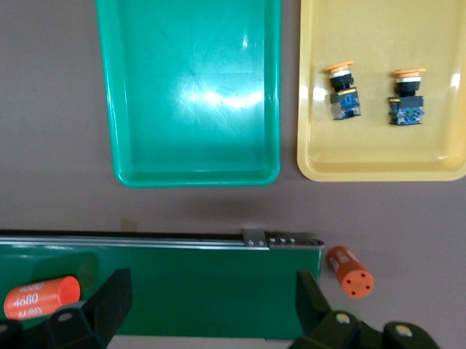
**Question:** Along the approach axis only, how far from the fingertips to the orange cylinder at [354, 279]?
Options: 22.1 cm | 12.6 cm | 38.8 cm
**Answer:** 22.1 cm

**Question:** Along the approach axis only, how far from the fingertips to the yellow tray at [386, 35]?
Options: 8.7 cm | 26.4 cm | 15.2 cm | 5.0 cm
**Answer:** 26.4 cm

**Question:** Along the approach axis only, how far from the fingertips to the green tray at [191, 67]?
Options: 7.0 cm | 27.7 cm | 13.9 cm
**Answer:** 27.7 cm

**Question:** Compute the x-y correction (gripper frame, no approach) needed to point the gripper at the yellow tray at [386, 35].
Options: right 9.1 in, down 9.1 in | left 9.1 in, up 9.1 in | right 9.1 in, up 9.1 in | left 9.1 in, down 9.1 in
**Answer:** right 9.1 in, up 9.1 in

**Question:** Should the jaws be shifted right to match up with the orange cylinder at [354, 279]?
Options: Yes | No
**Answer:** Yes

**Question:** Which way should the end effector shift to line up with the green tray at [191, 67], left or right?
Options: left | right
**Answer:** left

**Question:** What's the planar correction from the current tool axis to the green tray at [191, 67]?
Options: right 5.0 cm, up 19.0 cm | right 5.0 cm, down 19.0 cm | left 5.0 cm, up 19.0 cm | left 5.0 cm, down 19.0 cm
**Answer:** left 5.0 cm, up 19.0 cm

